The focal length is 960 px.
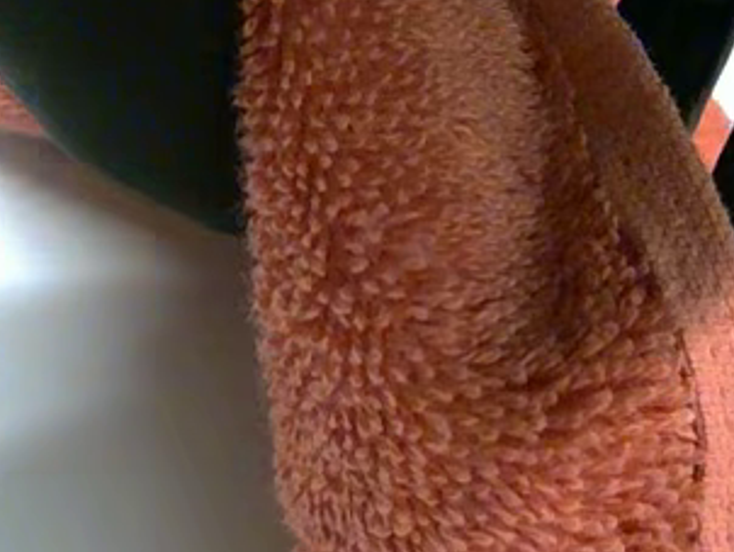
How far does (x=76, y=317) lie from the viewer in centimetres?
17.2

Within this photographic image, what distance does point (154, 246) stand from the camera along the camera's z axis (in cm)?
18.8

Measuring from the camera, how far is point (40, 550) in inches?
5.71

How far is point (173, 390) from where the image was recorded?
0.171 metres

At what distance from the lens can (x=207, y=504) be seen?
160 millimetres

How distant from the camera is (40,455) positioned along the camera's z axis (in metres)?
0.154

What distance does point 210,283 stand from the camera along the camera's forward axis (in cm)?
18.8
